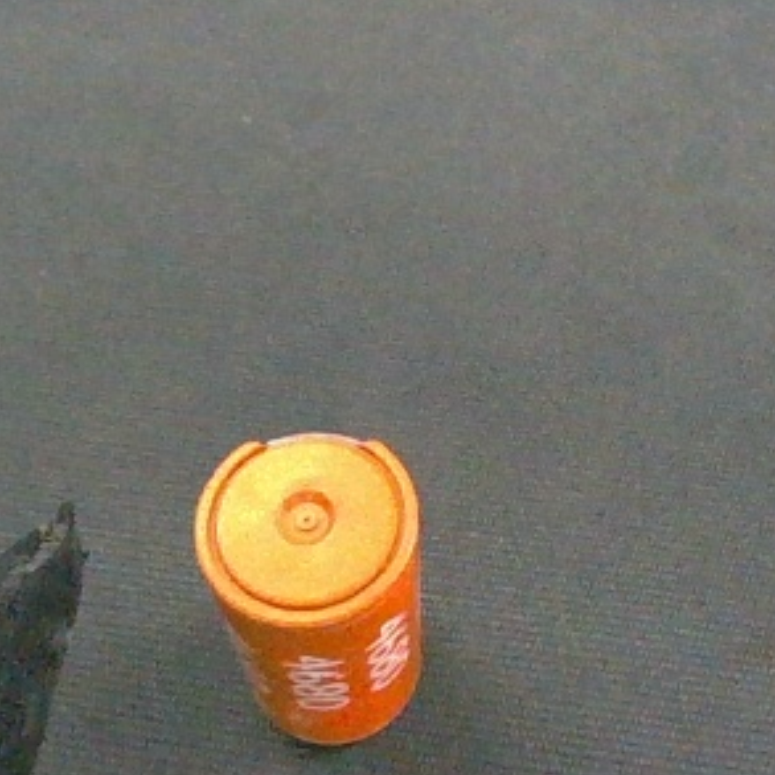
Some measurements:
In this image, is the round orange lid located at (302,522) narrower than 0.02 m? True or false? false
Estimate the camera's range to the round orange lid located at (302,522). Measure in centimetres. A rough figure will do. 22 cm
